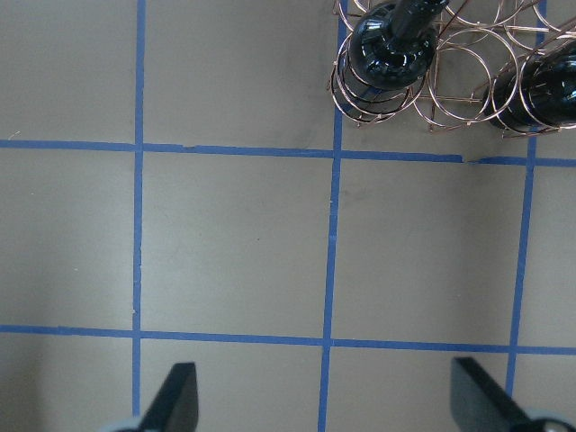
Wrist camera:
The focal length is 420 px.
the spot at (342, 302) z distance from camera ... 529 mm
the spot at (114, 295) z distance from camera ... 532 mm
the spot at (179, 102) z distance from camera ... 508 mm
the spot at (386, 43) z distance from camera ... 323 mm
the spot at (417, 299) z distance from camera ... 527 mm
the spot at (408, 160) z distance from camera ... 512 mm
